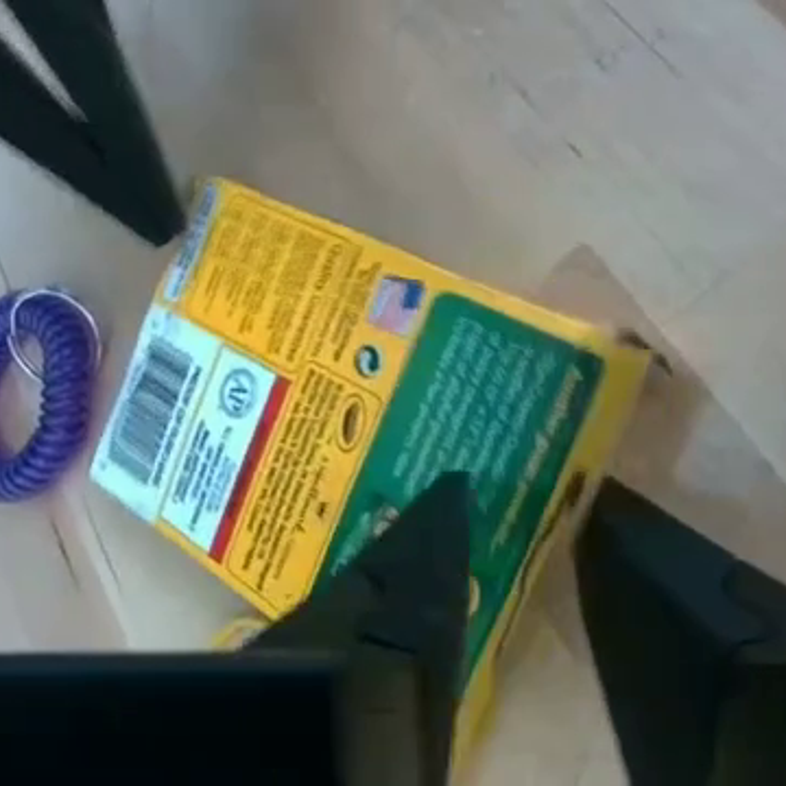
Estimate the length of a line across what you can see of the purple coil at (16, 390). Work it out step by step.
Actual span ≈ 5.1 cm
Endpoints: (2, 501), (28, 298)
Span in pixels = √((28 − 2)² + (501 − 298)²) = 205 px
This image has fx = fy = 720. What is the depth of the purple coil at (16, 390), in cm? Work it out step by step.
Distance from the camera = focal length × actual span ÷ span in pixels = 720 × 5.1 ÷ 205 = 17.9 cm
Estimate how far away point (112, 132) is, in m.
0.133
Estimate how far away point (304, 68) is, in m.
0.164
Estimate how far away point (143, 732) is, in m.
0.036
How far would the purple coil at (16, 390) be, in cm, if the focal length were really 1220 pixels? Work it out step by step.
Distance from the camera = focal length × actual span ÷ span in pixels = 1220 × 5.1 ÷ 205 = 30.4 cm
